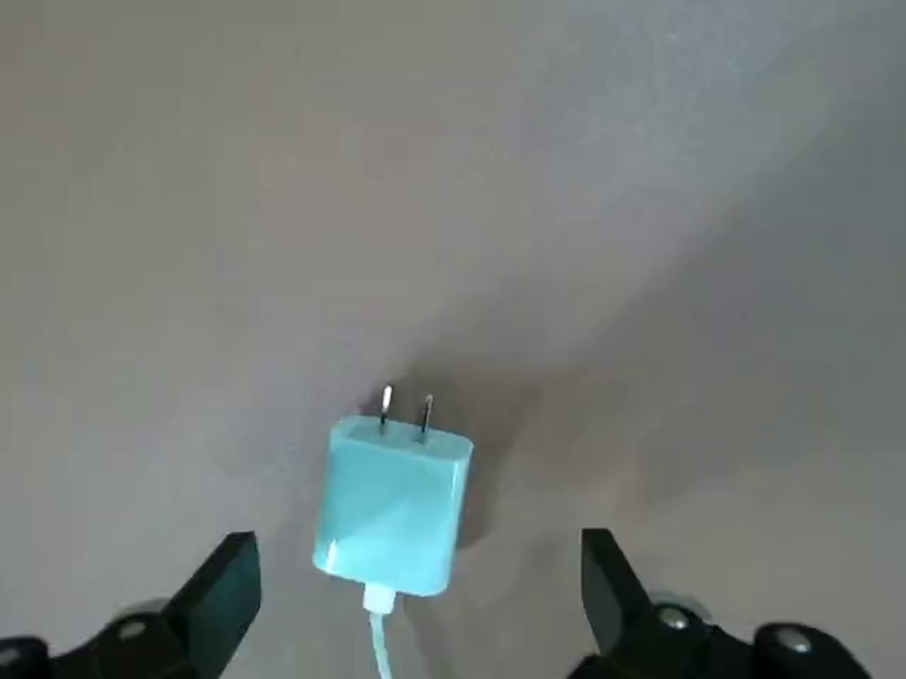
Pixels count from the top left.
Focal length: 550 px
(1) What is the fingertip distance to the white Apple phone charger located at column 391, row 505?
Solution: Around 1.2 cm
